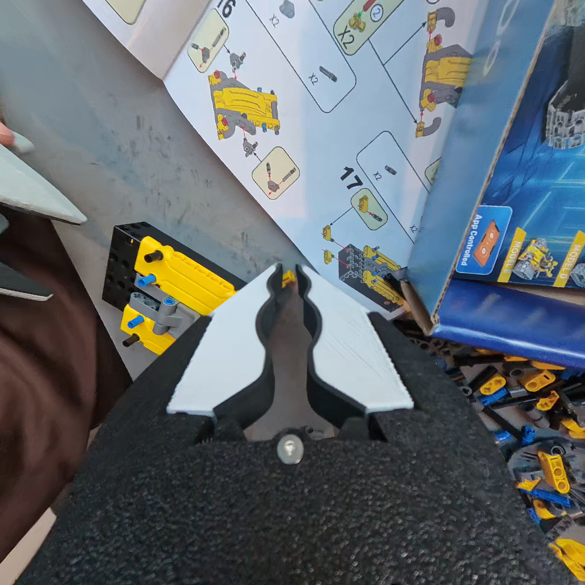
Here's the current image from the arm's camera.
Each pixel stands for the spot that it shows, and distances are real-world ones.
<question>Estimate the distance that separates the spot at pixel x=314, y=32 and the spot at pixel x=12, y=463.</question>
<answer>approximately 14.5 inches</answer>
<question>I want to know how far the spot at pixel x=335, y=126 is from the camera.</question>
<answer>approximately 4.6 inches</answer>
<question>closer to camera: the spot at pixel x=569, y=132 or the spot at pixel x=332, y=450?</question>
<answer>the spot at pixel x=332, y=450</answer>
